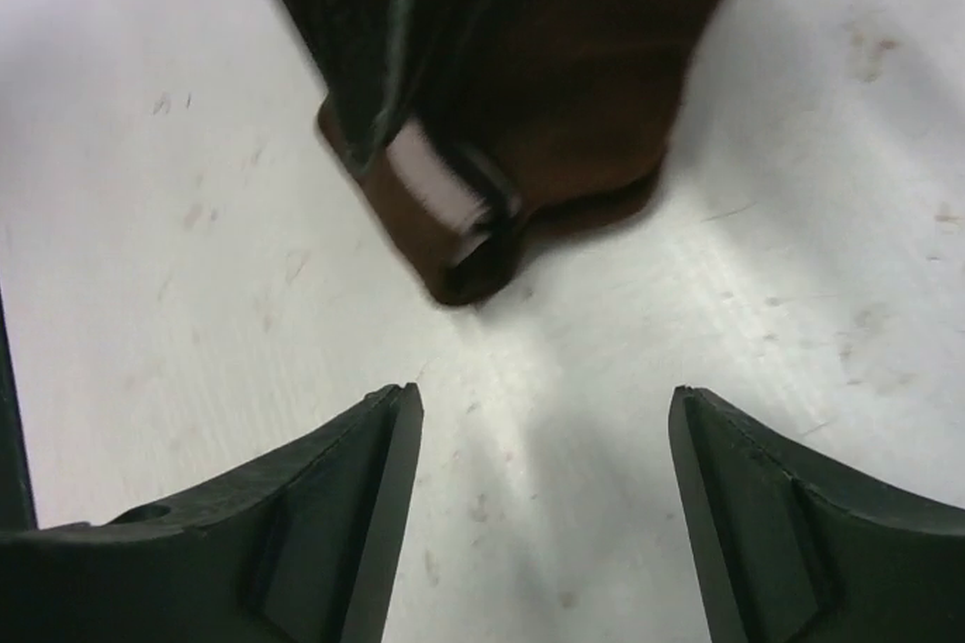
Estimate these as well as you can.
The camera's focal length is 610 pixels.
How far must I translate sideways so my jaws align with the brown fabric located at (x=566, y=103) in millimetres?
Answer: 7 to the right
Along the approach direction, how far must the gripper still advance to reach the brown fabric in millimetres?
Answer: 99
